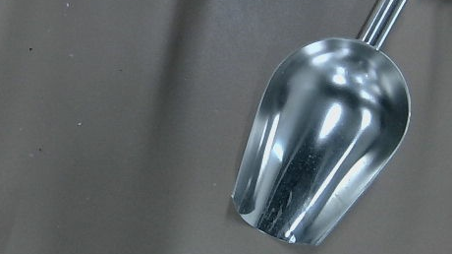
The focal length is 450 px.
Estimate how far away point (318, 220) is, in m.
0.314
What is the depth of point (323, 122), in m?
0.313
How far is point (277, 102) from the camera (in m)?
0.314
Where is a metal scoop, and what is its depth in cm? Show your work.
Location: (330, 123)
Edges: (297, 50), (409, 106)
Size in the image = √((409 − 297)² + (106 − 50)²) = 125 px
Real size ≈ 8.5 cm
Distance = focal length × real size / size in the image = 450 × 8.5 / 125 = 30.6 cm
